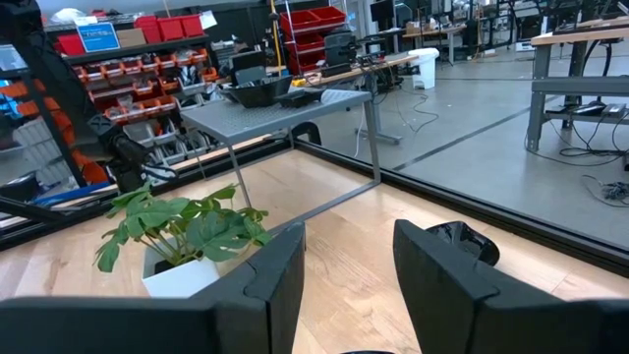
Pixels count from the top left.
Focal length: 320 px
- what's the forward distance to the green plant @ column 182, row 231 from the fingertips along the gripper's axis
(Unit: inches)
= 7
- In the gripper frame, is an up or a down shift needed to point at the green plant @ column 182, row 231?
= down
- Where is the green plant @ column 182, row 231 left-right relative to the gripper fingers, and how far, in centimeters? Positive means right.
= -14
